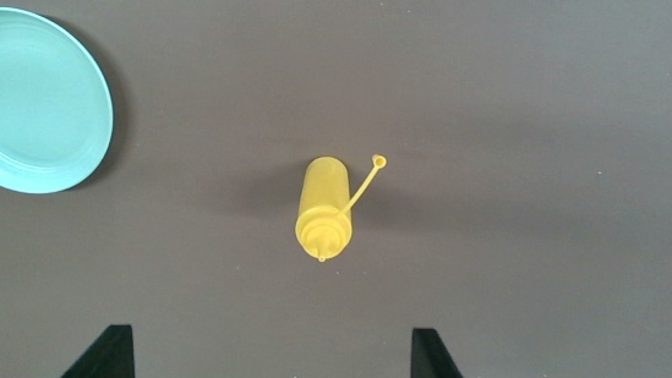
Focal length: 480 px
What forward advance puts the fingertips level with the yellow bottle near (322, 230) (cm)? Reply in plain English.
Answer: Along the gripper's pointing direction, the yellow bottle near (322, 230) lies ahead of the fingertips by 21.8 centimeters.
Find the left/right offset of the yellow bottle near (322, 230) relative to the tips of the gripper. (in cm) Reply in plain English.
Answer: The off-center distance of the yellow bottle near (322, 230) from the gripper centerline is 2.5 centimeters to the right.
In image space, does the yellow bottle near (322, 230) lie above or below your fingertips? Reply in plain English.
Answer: The yellow bottle near (322, 230) appears above the fingertips in the shot.
